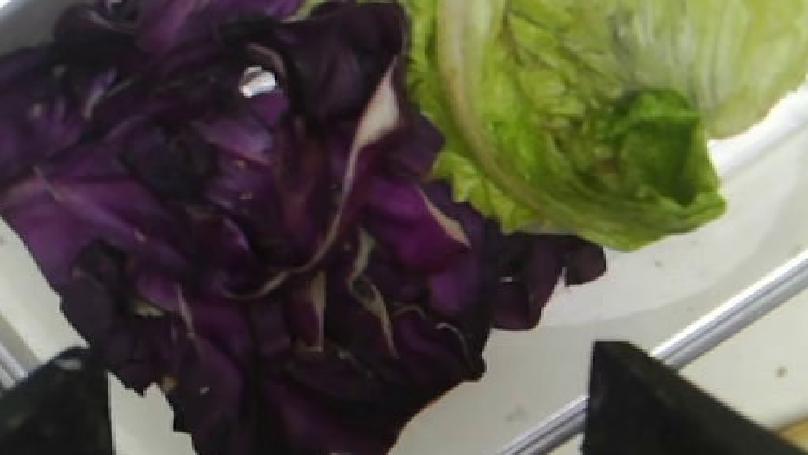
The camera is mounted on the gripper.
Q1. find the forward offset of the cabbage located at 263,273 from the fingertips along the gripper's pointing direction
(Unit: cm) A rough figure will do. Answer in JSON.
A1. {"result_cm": 6}

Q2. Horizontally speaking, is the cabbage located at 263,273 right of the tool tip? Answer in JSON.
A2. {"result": false}

